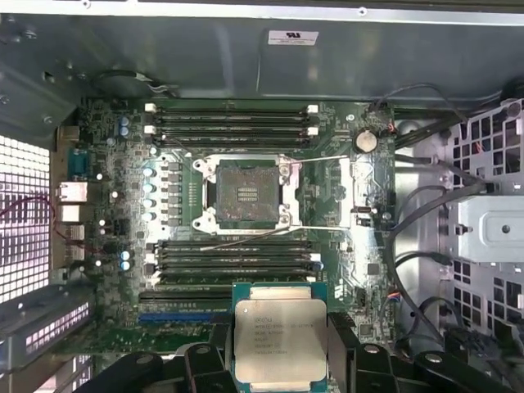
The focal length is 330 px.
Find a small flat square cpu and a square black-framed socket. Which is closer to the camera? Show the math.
Small flat square cpu: pixel (278, 339), depth ≈ 14.4 cm
Square black-framed socket: pixel (246, 196), depth ≈ 30.7 cm
Comparison: 14.4 < 30.7
Closer: small flat square cpu
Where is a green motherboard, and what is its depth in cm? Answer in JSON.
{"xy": [115, 246], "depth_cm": 30.3}
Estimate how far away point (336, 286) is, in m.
0.312
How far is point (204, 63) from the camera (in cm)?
23.7
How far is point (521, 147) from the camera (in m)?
0.243
